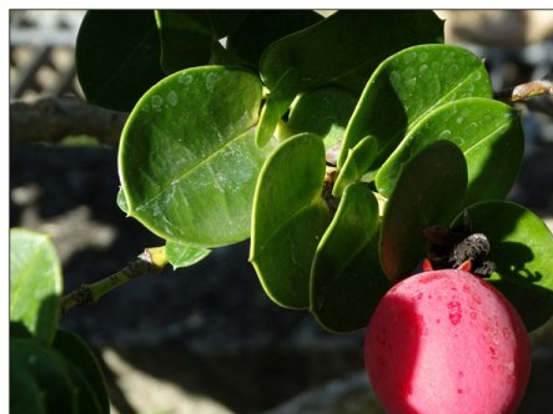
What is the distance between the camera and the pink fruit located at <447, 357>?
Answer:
31.8 centimetres.
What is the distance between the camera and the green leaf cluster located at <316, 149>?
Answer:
31.4 centimetres.
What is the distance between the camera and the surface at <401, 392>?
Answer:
32.1 centimetres.
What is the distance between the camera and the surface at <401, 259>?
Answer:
32.5 centimetres.
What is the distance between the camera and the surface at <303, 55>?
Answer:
33.1 centimetres.
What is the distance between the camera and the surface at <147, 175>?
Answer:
31.0 centimetres.
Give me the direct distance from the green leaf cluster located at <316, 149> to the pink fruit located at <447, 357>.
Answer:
4.7 centimetres.
